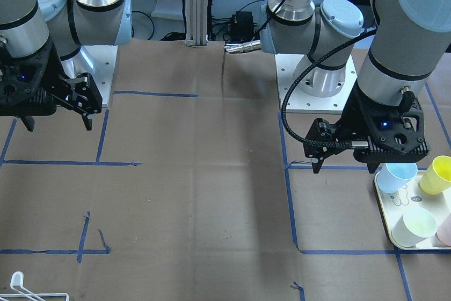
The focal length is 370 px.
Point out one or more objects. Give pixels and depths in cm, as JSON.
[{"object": "aluminium frame post", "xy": [196, 10], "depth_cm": 109.0}]
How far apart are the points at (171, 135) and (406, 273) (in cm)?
67.1
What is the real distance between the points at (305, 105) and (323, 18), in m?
0.23
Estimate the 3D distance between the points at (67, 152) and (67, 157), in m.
0.02
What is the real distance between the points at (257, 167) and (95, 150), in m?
0.43
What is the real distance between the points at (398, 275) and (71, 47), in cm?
98.7
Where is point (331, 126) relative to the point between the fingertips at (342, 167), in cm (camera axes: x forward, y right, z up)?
-8.8, -4.4, 5.1
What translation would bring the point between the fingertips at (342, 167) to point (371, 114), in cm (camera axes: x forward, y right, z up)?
-16.5, -1.8, 5.2
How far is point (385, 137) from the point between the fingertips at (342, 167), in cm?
18.2
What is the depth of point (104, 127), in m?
1.03
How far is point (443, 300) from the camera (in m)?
0.83
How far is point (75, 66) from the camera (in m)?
1.03
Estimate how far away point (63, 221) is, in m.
0.87
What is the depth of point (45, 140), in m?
0.99
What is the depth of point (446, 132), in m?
1.07
